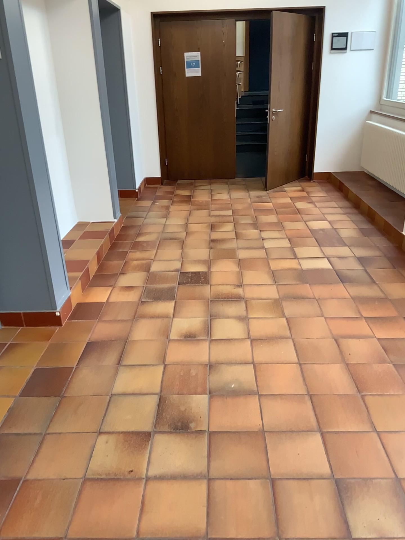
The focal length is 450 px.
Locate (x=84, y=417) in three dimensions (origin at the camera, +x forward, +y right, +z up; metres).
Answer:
(2.12, -0.55, -0.73)

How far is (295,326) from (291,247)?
4.55 ft

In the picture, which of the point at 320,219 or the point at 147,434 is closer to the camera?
the point at 147,434

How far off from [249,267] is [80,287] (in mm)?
1343

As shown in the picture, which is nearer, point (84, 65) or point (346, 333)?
point (346, 333)

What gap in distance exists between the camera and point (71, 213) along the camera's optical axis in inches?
175

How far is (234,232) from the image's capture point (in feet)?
14.8

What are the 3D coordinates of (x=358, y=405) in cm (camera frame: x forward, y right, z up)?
(215, 75, -68)

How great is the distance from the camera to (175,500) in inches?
67.1

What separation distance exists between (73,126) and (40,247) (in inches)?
77.5

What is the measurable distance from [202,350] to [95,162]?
257 cm

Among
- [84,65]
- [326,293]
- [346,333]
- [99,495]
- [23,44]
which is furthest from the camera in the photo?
[84,65]

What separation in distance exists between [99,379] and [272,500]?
110 cm

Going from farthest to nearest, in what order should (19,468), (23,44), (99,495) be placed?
(23,44)
(19,468)
(99,495)

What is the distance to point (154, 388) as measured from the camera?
2.31m

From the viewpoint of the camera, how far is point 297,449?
191 centimetres

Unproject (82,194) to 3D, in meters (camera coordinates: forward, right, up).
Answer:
(4.55, -1.21, 0.71)

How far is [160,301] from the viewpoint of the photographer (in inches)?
126

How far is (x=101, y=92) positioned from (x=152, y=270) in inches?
71.5

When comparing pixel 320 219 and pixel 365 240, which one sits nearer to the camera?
pixel 365 240

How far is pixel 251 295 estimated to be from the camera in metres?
3.24

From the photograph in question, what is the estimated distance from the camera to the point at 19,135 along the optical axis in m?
2.51

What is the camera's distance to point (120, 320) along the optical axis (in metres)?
2.96
